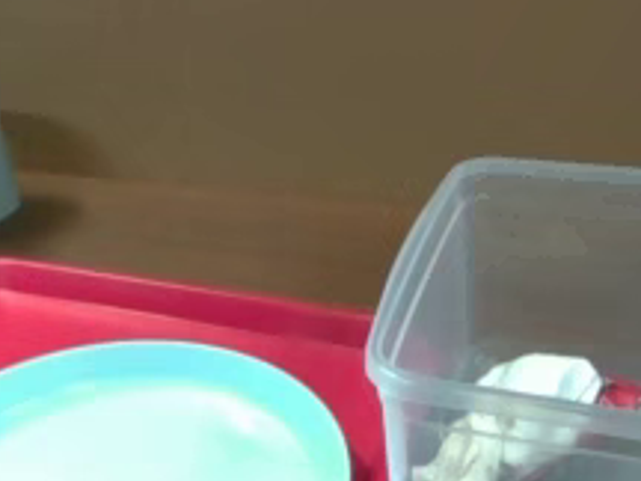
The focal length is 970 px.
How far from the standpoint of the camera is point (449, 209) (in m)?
0.386

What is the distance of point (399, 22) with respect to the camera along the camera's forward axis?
59.9cm

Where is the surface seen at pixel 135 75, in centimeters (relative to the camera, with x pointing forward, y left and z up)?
(66.6, 13.0, 11.5)

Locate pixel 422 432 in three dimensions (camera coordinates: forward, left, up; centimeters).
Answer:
(28.9, -3.0, -5.7)

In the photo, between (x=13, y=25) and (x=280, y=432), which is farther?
(x=13, y=25)

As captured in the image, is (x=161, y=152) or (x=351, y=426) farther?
(x=161, y=152)

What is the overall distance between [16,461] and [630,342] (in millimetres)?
274

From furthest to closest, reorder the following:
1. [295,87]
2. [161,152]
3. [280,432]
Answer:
[161,152], [295,87], [280,432]

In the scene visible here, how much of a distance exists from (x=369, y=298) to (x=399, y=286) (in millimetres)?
208

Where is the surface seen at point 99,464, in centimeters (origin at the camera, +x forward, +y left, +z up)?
(40.0, 9.3, -9.4)

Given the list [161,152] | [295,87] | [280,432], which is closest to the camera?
[280,432]

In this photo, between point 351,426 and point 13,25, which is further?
point 13,25

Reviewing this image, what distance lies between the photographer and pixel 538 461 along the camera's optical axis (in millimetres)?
274

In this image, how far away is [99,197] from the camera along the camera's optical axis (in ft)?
2.200

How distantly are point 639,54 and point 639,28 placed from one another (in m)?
0.016

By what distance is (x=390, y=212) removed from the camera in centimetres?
63.4

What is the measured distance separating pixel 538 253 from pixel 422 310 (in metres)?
0.114

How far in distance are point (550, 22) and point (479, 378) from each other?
0.808 ft

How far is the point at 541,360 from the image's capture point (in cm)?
38.8

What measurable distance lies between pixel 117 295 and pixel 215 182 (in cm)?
18.2

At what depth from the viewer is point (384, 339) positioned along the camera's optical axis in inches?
11.80

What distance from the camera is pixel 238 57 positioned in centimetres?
63.8

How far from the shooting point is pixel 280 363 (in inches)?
18.48
